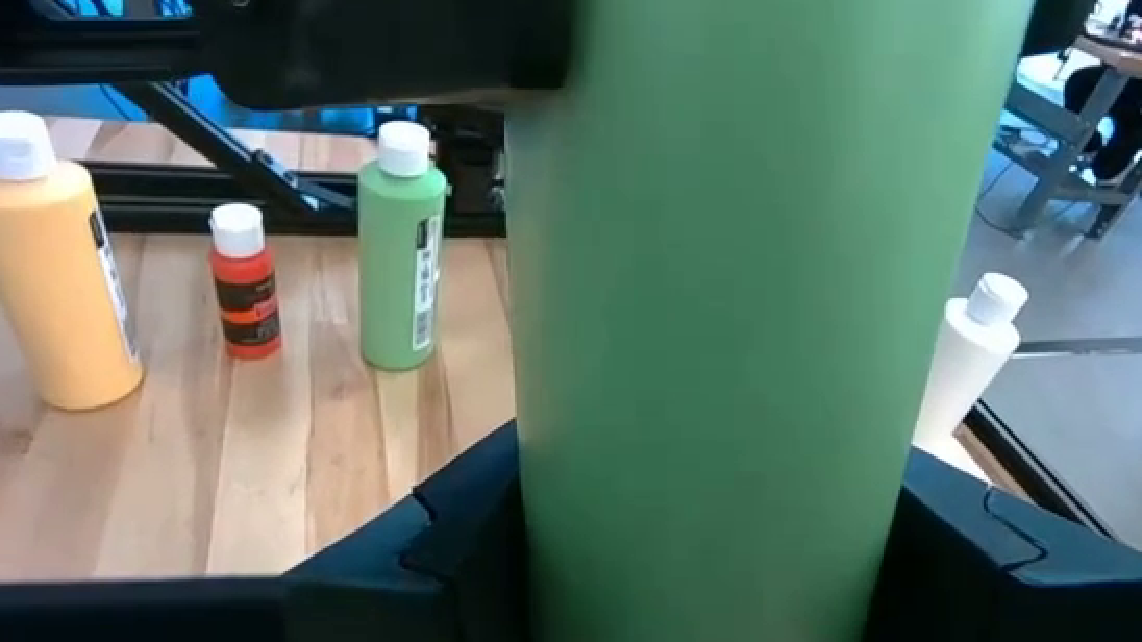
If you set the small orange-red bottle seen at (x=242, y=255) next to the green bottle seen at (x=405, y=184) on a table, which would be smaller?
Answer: the small orange-red bottle
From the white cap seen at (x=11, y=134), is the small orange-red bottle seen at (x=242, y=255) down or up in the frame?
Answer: down
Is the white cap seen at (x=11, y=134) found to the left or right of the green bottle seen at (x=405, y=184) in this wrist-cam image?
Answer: left
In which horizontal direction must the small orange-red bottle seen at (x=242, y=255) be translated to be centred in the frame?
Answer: right
